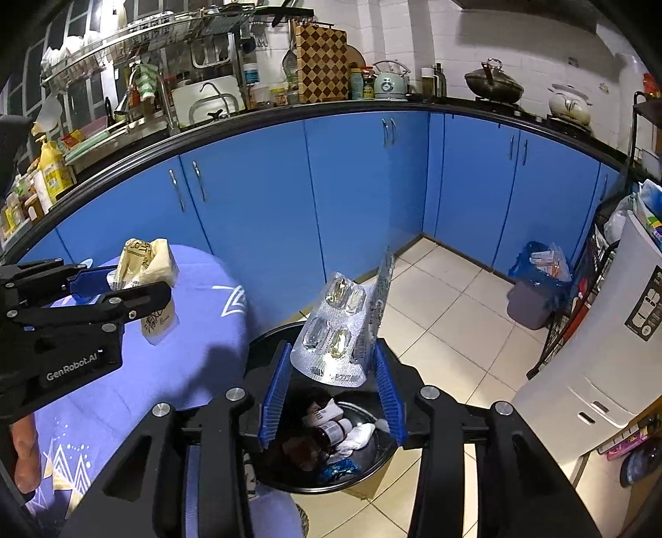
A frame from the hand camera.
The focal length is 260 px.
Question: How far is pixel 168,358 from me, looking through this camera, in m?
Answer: I'd estimate 0.219 m.

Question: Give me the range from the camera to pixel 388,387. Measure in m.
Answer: It's roughly 0.085 m from the lens.

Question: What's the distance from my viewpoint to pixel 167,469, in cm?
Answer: About 4.3 cm from the camera.

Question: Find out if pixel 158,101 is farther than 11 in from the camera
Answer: Yes

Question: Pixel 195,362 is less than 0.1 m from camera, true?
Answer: No

